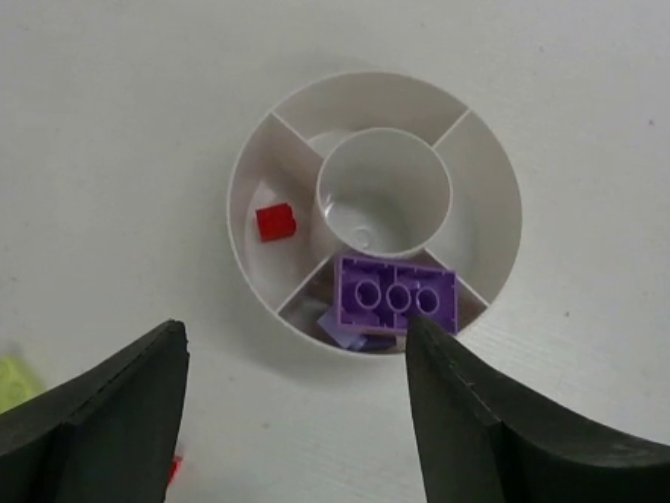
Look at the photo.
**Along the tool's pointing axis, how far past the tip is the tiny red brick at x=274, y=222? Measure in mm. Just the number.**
156

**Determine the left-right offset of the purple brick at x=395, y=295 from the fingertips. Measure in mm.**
42 to the right

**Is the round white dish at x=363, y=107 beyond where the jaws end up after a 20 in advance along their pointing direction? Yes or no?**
No.

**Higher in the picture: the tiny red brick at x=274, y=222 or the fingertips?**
The tiny red brick at x=274, y=222.

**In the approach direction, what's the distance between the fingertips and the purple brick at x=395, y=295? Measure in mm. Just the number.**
82

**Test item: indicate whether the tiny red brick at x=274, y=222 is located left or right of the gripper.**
left

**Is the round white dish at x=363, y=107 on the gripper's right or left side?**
right

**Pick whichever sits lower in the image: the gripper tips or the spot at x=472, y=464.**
The spot at x=472, y=464.

